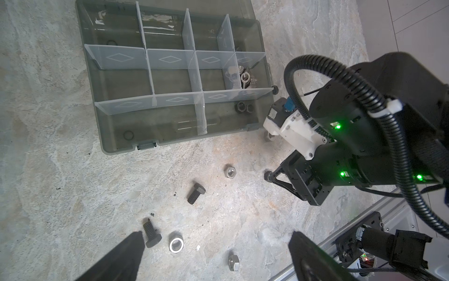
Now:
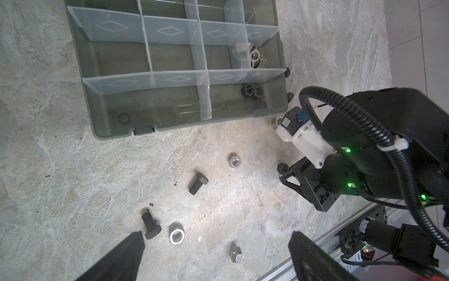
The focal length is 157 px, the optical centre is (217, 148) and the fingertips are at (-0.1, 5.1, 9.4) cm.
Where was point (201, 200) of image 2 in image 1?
[199, 209]
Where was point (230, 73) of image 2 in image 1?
[223, 93]
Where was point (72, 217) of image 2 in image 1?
[78, 227]
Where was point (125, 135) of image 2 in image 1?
[129, 150]
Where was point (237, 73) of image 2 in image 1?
[229, 93]
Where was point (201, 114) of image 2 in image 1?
[198, 129]
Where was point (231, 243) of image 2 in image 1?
[229, 252]
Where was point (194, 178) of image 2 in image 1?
[192, 188]
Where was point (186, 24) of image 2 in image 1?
[184, 53]
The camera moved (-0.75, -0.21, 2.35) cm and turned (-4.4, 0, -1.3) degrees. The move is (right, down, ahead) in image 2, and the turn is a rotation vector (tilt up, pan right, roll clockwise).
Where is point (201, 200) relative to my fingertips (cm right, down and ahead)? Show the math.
In image 1: (199, 209)
Lens distortion: small
Without the rotation = (199, 209) rotated by (4.4, 0, 1.3) degrees = (198, 195)
Shift in y = 195 - 200 = -5 px, too small to triangulate
Depth by eye ~ 28.0 cm
Right of the camera ~ -2.9 cm
Down from the camera ~ 8.5 cm
Offset = (right, down, depth) - fingertips = (-2.9, 8.5, 28.0) - (-0.1, 5.1, 9.4) = (-2.8, 3.4, 18.6) cm
If I closed now, would that point be between the fingertips? no
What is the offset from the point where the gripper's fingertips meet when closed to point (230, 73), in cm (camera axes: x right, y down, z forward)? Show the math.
In image 1: (223, 93)
Lens distortion: small
Without the rotation = (223, 93) rotated by (4.4, 0, 1.3) degrees = (225, 79)
Shift in y = 79 - 73 = 6 px, too small to triangulate
Depth by eye ~ 24.1 cm
Right of the camera ~ 2.0 cm
Down from the camera ~ -10.8 cm
Offset = (right, down, depth) - fingertips = (2.0, -10.8, 24.1) - (-0.1, 5.1, 9.4) = (2.1, -15.9, 14.7) cm
If I closed now, would that point be between the fingertips? no
